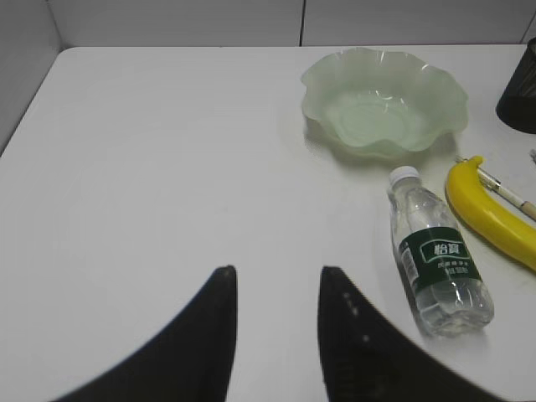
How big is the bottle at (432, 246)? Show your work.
Physical span ≈ 17.5 cm
Edges: (403, 167), (464, 331)
Apparent span = √((464 - 403)² + (331 - 167)²) = 175 px
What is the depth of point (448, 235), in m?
0.367
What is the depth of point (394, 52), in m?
0.591
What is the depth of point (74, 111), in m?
0.561
